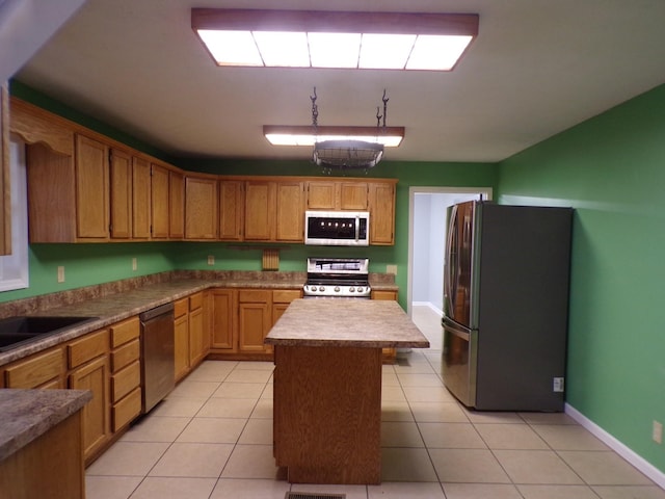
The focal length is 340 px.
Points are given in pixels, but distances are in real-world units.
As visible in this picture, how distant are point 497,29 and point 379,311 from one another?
182cm

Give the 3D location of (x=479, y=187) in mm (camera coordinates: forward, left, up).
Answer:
(4574, -1960, 824)

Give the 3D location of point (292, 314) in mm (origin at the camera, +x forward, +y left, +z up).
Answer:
(2379, 277, -450)

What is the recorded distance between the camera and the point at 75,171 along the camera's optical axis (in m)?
2.42

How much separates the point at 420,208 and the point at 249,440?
20.4 ft

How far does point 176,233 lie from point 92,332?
1.95m

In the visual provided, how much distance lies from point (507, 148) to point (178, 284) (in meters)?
4.03

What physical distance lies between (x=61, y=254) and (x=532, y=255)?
12.7 feet

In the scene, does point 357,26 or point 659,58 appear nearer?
point 357,26

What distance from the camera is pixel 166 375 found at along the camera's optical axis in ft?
10.0

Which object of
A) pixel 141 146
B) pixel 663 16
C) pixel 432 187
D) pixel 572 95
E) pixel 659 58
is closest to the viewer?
pixel 663 16

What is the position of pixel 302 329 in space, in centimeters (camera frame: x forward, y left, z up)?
(199, 17, -46)

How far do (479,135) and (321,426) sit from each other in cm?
295

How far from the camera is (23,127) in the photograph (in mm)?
2012

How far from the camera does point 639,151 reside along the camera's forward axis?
235 centimetres

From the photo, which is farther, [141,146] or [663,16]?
[141,146]

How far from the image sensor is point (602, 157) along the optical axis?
2.68 metres

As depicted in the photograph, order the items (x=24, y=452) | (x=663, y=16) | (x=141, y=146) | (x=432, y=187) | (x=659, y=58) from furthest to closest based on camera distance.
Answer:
(x=432, y=187) > (x=141, y=146) > (x=659, y=58) > (x=663, y=16) > (x=24, y=452)

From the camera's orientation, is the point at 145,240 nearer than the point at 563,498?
No

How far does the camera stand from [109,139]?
2730 millimetres

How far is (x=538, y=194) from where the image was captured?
11.6 ft

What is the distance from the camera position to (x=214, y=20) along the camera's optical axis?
154 centimetres

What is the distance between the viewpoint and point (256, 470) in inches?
86.0
